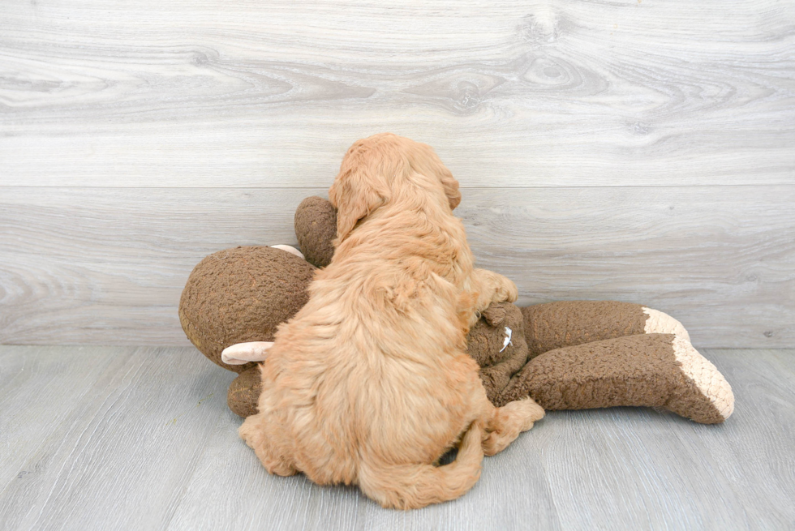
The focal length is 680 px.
The distance between the lens and the golden puppy at (386, 344) is 545 millimetres.
At full length, the brown stuffed animal at (500, 339) measures close to 536 millimetres.
The golden puppy at (386, 344) is approximately 230 millimetres in width.
